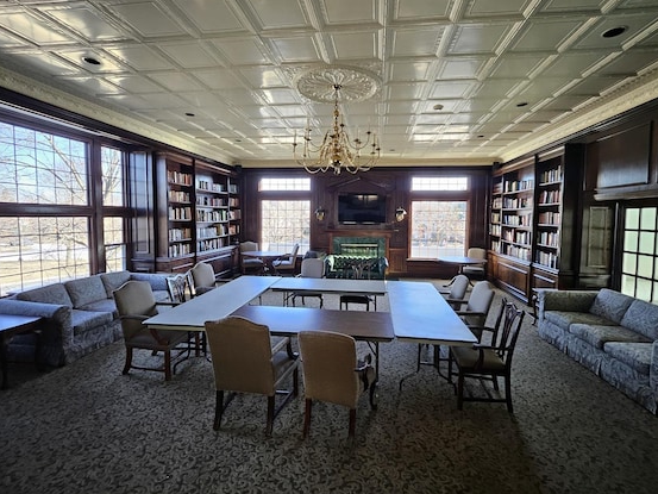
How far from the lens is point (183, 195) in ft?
22.7

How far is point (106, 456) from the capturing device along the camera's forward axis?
2.38 meters

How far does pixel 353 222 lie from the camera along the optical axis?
8.89m

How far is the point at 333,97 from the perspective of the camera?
12.4ft

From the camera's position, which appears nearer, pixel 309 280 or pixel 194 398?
pixel 194 398

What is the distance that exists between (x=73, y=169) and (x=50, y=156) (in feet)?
1.22

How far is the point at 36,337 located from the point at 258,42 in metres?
3.92

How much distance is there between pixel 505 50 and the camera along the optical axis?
2.87m

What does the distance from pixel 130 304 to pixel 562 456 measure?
13.4 ft

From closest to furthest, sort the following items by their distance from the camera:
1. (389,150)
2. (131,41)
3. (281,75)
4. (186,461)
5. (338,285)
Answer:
(186,461) < (131,41) < (281,75) < (338,285) < (389,150)

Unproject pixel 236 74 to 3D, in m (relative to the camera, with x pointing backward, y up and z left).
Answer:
(-3.52, 1.89, 1.00)

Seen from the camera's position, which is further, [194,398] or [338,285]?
[338,285]

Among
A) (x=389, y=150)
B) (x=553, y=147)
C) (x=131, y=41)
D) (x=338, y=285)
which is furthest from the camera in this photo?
(x=389, y=150)

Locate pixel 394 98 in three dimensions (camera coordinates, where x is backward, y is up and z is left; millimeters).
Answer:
(-4114, 1930, -852)

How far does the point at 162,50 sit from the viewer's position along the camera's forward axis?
120 inches

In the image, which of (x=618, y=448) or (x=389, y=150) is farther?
(x=389, y=150)

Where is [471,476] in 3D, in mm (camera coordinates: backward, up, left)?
(-2151, -1504, -943)

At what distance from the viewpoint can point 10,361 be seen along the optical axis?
379cm

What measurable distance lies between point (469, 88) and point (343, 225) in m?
5.51

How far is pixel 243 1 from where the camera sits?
2.31m

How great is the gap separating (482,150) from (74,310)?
8.12 m

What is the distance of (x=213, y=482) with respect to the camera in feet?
7.02

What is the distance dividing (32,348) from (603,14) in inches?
243
